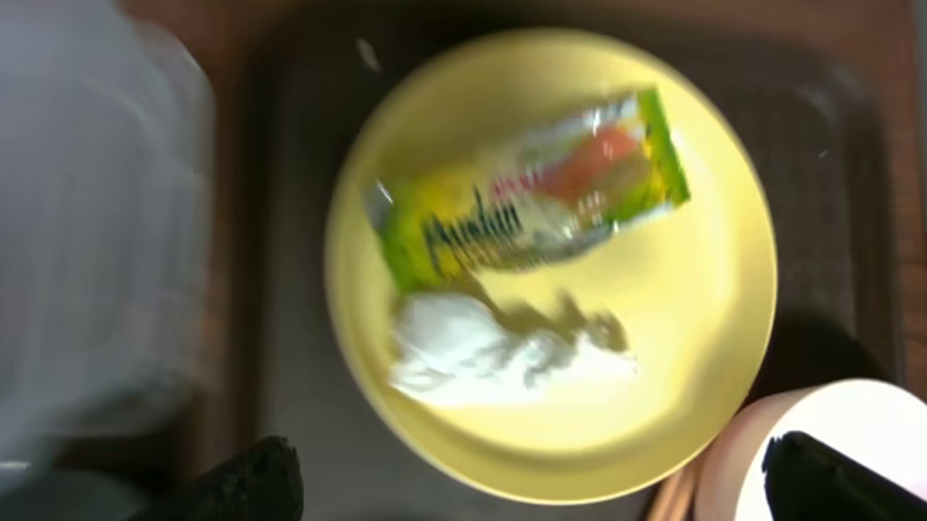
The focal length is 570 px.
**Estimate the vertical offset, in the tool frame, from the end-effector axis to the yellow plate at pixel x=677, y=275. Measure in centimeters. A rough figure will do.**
Down by 4 cm.

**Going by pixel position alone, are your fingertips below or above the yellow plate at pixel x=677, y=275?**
Below.

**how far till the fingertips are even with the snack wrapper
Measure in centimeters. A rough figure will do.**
About 15 cm.

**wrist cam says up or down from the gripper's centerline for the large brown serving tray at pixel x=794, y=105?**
Up.

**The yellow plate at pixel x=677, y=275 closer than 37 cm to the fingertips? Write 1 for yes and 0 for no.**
1

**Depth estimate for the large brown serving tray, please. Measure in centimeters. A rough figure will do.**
About 29 cm.

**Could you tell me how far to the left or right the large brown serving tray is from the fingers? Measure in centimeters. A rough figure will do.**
Right by 13 cm.

